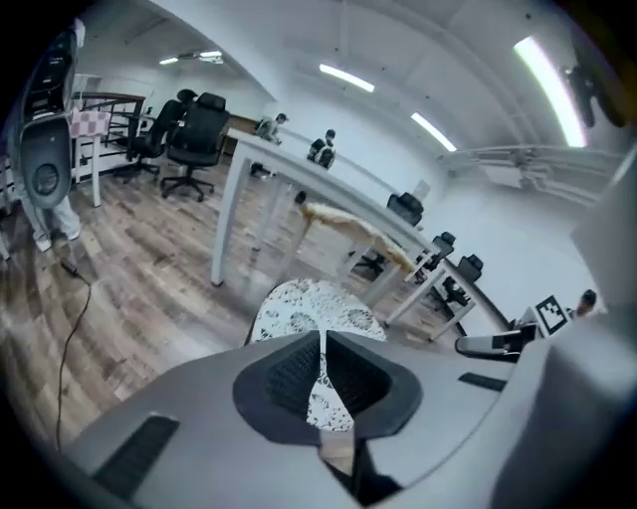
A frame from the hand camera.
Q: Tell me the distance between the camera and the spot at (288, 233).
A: 1.75m.
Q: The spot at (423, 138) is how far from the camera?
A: 3.06m.
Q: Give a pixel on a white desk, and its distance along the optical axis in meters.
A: (298, 168), 0.46m
